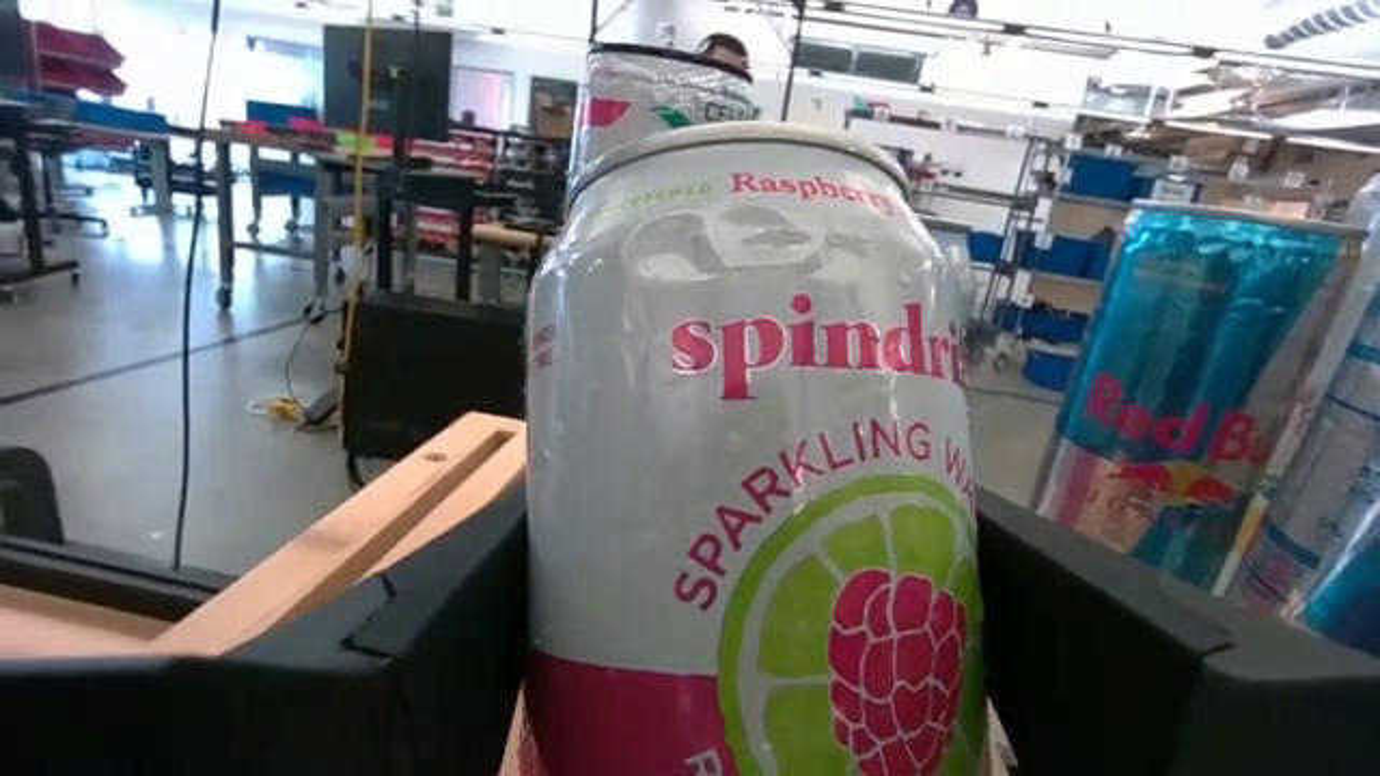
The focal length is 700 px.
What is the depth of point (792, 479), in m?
0.08
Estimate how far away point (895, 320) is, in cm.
8.4
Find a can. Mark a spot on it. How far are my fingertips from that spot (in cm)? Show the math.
Where the fingertips would meet: at (752, 508), depth ≈ 10.9 cm
Can: at (755, 529), depth ≈ 7.5 cm
Ahead = object depth − fingertip depth = 7.5 − 10.9 = -3.4 cm
Right of the fingertips ≈ -0.3 cm
Down from the fingertips ≈ -0.4 cm
Total distance = √(ahead² + right² + down²) = √((-3.4)² + (-0.3)² + (-0.4)²) = 3.4 cm
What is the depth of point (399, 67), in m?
2.71
